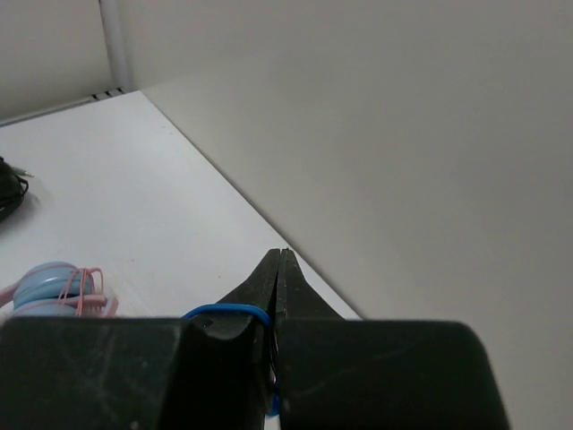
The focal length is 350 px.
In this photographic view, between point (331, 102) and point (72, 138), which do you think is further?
point (72, 138)

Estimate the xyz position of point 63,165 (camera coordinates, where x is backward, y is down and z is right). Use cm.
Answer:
(-64.1, -8.7, -42.6)

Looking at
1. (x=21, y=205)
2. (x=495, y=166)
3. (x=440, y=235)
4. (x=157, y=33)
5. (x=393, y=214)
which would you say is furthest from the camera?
(x=157, y=33)

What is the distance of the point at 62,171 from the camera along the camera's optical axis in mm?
633

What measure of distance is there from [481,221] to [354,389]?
40.9 cm

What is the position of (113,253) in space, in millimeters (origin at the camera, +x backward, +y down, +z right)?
(-572, 67, -297)

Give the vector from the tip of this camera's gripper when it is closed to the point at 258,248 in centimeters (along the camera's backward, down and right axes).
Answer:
(-50.3, 4.8, -6.1)

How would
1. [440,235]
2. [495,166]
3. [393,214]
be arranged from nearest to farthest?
[495,166] < [440,235] < [393,214]

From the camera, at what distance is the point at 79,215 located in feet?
1.947

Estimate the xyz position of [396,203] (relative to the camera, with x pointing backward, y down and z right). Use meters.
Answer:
(-0.457, -0.011, 0.132)

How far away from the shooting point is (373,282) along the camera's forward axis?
0.562 meters

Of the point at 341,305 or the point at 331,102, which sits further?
the point at 341,305

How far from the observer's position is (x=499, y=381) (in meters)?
0.471

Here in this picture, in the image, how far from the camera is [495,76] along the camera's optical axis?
31.5 centimetres

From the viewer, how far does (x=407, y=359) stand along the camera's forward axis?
0.032m

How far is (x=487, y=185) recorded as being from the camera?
1.192 ft

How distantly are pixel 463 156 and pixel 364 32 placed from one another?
0.171 m

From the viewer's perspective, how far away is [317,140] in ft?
1.654

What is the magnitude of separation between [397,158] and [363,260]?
191mm

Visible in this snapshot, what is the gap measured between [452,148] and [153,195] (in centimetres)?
51.9

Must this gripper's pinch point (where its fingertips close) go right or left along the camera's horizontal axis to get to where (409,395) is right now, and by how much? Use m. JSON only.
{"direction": "right", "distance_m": 0.016}

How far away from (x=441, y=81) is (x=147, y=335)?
0.382 meters

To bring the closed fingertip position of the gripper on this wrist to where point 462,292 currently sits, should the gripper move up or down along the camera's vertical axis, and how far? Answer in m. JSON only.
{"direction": "down", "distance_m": 0.083}

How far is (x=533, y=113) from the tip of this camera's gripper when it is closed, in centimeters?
28.9

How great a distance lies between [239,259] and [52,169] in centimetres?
37.6

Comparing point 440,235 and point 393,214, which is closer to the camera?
point 440,235

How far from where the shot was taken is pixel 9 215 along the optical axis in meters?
0.546
